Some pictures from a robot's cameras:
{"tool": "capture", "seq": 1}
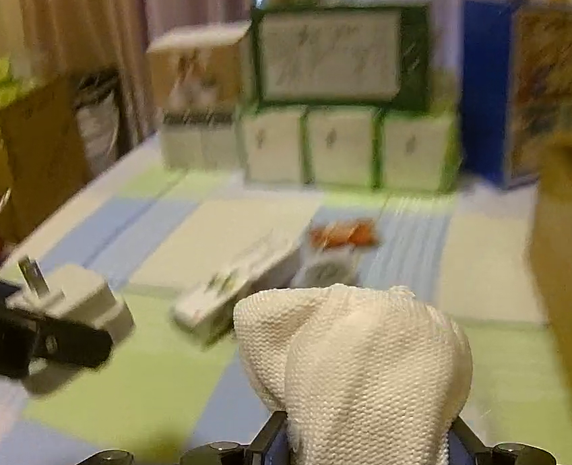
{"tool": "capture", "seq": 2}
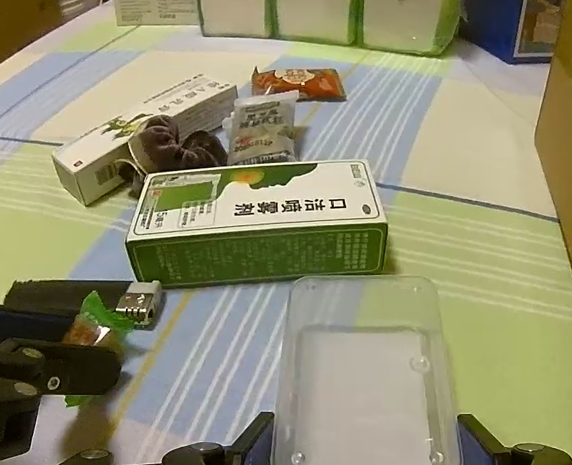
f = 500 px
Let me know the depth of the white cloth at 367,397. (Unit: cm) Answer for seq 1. Depth: 11.6 centimeters.
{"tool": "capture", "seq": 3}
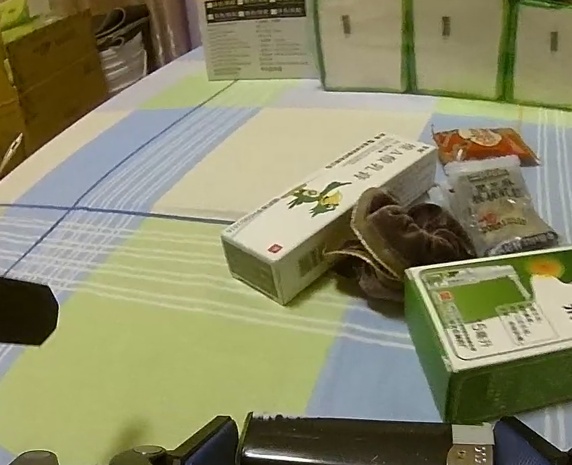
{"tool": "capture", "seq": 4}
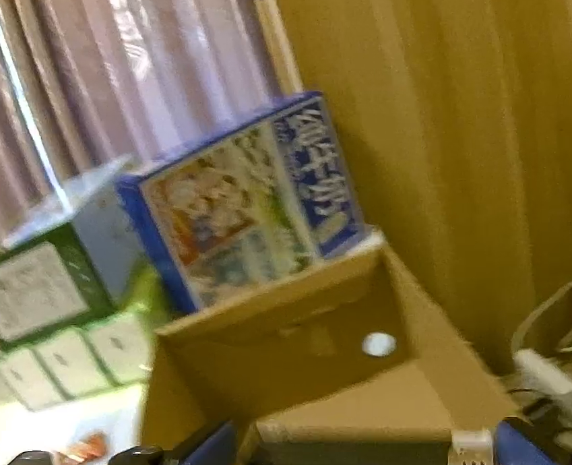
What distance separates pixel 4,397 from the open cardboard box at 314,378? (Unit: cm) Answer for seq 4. My estimate is 52.2 centimeters.
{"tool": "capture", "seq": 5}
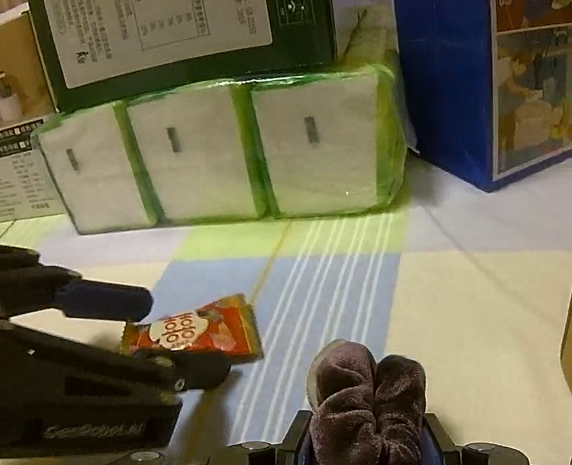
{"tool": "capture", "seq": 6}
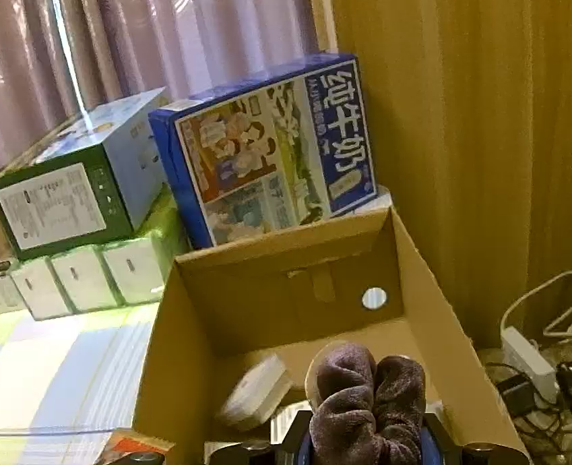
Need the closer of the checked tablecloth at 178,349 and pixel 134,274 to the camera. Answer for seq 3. That would be the checked tablecloth at 178,349.
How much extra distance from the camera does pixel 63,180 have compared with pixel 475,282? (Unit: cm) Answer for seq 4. I'd say 69.5 centimeters.
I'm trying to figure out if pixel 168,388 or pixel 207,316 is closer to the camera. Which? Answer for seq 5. Pixel 168,388 is closer to the camera.
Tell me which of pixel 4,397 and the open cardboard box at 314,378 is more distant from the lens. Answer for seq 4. Farther: pixel 4,397
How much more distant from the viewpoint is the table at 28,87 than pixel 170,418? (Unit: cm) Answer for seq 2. 27.7 centimeters.
